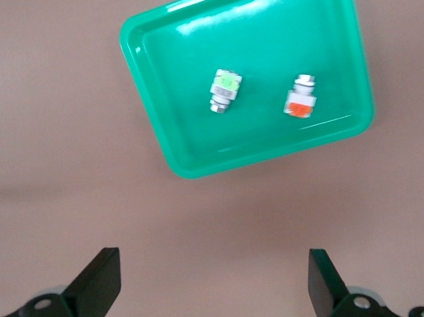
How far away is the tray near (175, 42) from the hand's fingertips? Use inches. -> 15.3 in in a straight line.
